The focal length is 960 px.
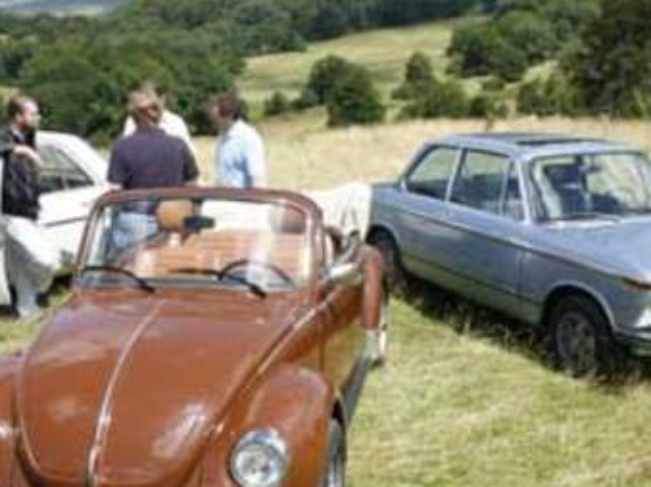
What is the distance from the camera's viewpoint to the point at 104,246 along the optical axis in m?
5.69

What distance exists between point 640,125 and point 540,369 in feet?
68.4

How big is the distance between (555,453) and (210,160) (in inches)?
627

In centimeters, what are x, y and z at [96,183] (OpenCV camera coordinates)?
(-227, -59, 952)

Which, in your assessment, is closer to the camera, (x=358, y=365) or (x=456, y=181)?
(x=358, y=365)

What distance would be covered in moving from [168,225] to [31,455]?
6.30 feet

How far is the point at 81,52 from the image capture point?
67727 mm

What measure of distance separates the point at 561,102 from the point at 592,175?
5275 cm

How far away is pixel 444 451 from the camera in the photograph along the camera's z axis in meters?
6.20

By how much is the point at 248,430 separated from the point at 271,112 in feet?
217

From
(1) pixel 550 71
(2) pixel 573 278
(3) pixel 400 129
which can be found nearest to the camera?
(2) pixel 573 278

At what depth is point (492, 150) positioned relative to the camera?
28.4 ft

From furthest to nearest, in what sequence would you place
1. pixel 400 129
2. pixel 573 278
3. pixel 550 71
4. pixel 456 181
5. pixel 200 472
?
pixel 550 71 > pixel 400 129 > pixel 456 181 > pixel 573 278 > pixel 200 472

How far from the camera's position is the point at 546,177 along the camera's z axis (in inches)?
320

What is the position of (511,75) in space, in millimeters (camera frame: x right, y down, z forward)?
(14740, -13220, 77684)

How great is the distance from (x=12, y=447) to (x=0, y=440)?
7 centimetres

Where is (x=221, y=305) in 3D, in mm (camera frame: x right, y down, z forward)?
(-563, 341, 5172)

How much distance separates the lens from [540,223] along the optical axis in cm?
787

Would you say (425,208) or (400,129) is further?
(400,129)

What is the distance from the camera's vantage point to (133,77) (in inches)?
2369

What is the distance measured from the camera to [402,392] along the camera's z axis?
728 centimetres

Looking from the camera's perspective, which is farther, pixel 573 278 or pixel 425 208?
pixel 425 208

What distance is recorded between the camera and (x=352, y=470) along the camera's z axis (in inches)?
233
